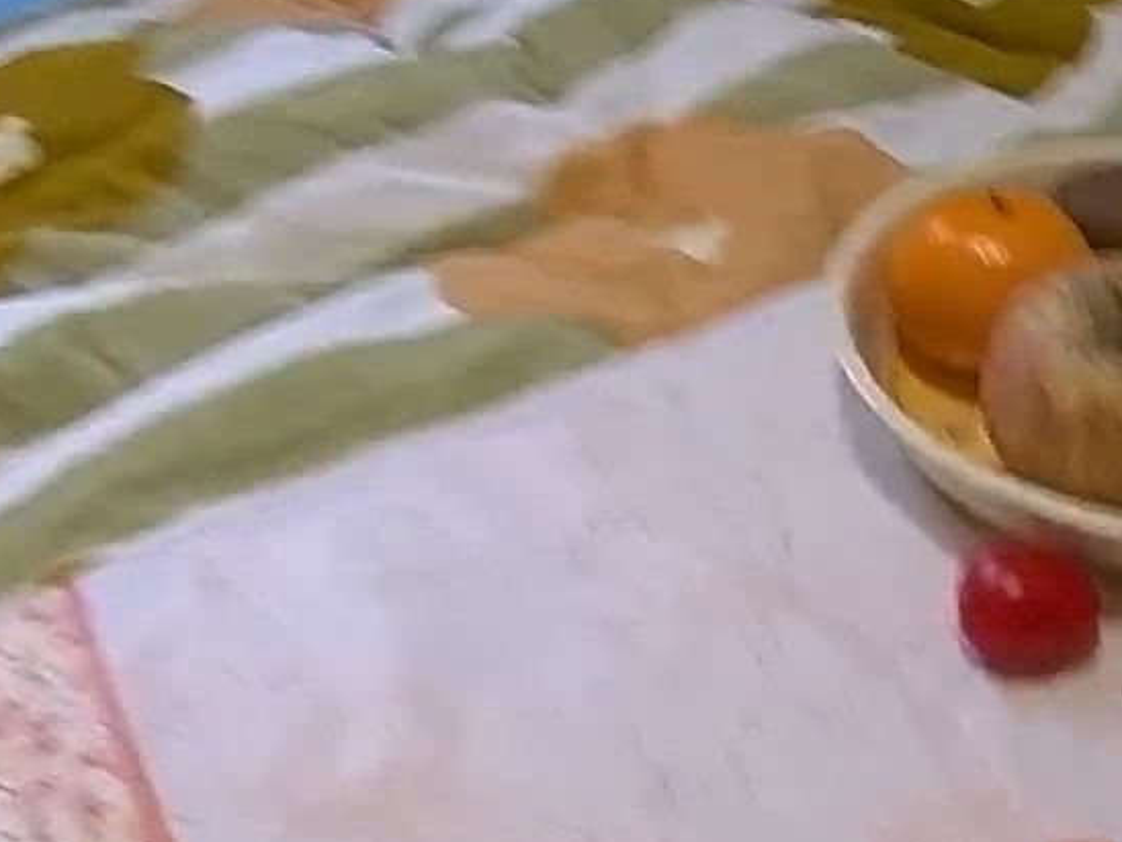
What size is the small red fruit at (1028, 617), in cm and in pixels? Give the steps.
True size ≈ 3.2 cm
Edges: (1028, 543), (1028, 677)
Apparent size = 677 − 543 = 134 px
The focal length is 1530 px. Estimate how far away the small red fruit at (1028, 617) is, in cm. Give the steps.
Distance = focal length × true size ÷ apparent size = 1530 × 3.2 ÷ 134 = 36.5 cm
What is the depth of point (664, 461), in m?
0.44
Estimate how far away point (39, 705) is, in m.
0.39
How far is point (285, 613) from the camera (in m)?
0.41
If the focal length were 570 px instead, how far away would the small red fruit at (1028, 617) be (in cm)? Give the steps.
Distance = focal length × true size ÷ apparent size = 570 × 3.2 ÷ 134 = 13.6 cm
